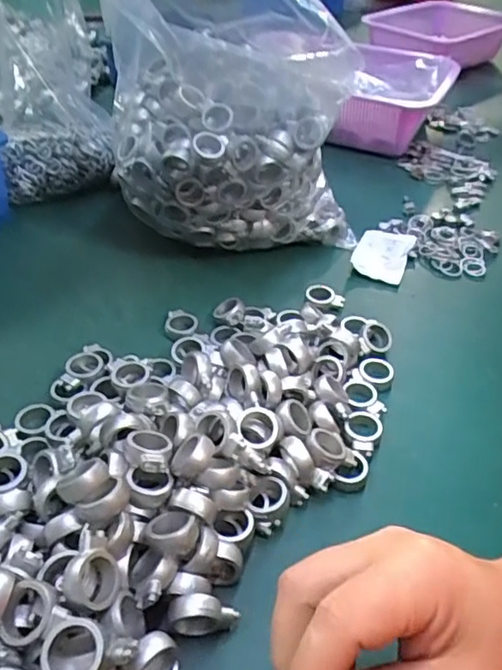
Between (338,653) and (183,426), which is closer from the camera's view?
(338,653)

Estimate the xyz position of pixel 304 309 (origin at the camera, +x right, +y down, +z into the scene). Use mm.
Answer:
(44, -21, 479)

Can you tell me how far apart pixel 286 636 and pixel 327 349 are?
0.254 m

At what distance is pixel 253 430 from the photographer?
0.362 m

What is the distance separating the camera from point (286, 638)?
0.718ft

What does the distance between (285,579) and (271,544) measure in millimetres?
122

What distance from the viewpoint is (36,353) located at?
47.6 centimetres

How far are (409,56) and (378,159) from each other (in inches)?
7.39

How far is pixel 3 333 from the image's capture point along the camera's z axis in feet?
1.618

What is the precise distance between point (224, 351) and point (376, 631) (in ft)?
0.769

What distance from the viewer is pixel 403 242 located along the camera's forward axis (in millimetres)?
576

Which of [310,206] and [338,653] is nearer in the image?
[338,653]

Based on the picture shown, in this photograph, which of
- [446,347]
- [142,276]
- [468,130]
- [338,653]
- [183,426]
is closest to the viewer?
[338,653]

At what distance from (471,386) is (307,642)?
11.32 inches

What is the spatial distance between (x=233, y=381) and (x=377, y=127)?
1.492ft

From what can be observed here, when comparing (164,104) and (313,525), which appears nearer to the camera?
(313,525)

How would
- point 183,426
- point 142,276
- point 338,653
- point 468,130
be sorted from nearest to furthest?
1. point 338,653
2. point 183,426
3. point 142,276
4. point 468,130

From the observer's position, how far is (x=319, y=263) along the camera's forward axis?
0.560 m

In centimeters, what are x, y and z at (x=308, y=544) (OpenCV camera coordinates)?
(3.4, 12.2, 34.7)

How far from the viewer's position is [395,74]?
80.6cm

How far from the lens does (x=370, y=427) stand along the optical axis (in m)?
0.401

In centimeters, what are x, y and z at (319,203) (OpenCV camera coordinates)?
(6.7, -12.9, 57.3)

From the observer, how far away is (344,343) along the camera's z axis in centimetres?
43.7
